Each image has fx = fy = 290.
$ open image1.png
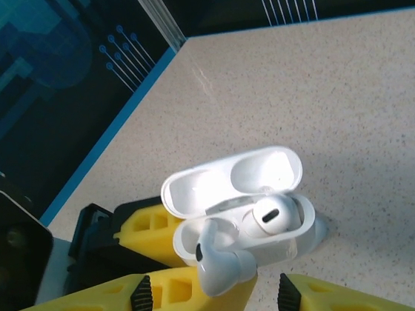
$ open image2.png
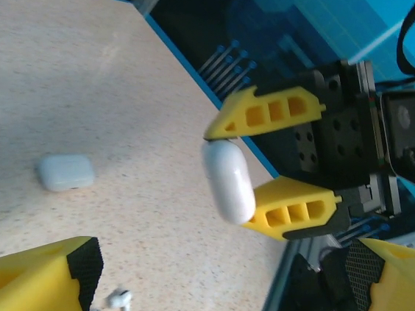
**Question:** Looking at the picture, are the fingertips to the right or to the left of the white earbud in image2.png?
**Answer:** right

